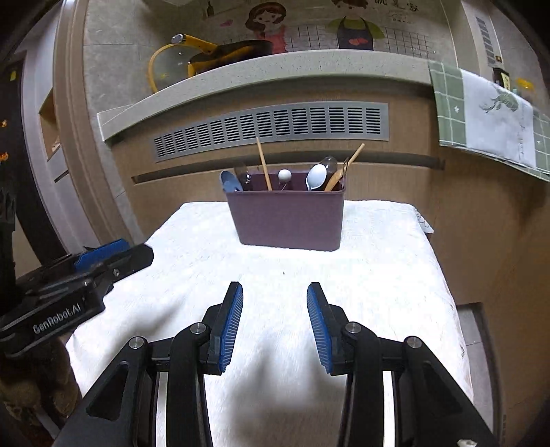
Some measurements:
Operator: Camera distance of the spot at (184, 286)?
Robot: 11.9 inches
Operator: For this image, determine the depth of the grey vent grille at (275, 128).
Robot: 15.8 inches
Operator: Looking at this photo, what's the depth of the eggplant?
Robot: The camera can't see the eggplant from here.
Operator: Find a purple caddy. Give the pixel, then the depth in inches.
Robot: (289, 219), 12.4 inches
